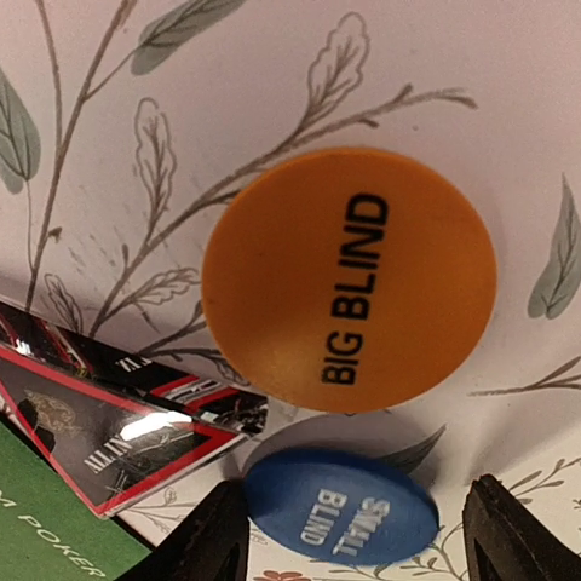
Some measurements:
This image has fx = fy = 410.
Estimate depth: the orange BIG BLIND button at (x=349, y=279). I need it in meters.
0.063 meters.
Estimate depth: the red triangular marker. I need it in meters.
0.068 meters.
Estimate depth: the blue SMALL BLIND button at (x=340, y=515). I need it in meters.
0.088 meters.
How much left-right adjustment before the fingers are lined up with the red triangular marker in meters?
Left: 0.052 meters.
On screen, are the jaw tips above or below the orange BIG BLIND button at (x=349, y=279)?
Below.
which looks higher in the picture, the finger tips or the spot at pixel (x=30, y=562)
The finger tips.
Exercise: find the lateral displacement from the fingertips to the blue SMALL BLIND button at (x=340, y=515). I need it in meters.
Left: 0.004 meters.
